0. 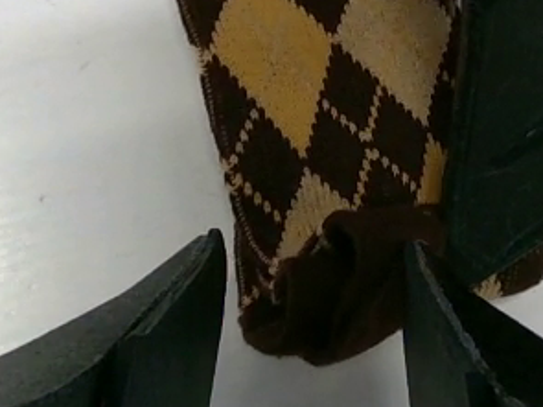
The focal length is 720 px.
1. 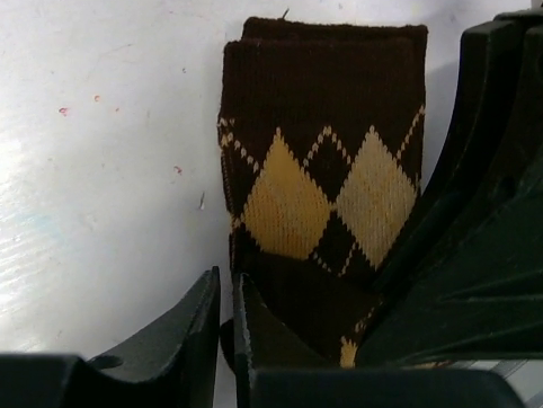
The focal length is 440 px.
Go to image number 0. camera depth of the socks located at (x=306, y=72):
20.2cm
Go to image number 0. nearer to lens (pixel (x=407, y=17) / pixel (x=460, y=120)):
pixel (x=460, y=120)
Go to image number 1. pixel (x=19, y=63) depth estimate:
14.1cm
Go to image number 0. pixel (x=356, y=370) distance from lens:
19.8cm
